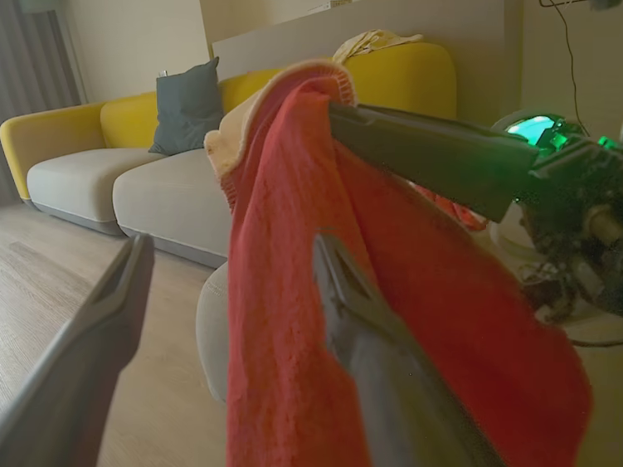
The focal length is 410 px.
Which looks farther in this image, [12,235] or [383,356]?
[12,235]

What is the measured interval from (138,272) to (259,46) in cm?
206.3

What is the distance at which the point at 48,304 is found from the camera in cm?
133.6

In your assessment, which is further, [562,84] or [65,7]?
[65,7]

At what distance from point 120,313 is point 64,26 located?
157.13 inches

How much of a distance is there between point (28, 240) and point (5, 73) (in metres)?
1.788

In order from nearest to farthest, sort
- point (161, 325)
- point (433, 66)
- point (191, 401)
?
point (191, 401) < point (161, 325) < point (433, 66)

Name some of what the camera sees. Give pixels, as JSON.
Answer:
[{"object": "yellow sofa", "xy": [90, 153]}]

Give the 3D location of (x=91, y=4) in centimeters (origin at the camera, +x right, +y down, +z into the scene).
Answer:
(-161.9, -170.4, 266.7)

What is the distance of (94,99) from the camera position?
316.0cm

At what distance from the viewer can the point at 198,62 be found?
227.6 cm

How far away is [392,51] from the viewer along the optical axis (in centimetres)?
137.7

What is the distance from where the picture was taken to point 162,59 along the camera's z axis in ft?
8.040

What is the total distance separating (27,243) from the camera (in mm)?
1934

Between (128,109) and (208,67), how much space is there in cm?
81.9

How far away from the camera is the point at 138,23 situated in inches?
96.43

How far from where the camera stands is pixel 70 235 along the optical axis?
6.487ft

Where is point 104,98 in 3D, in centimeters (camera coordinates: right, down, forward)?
(-169.9, -111.0, 305.8)
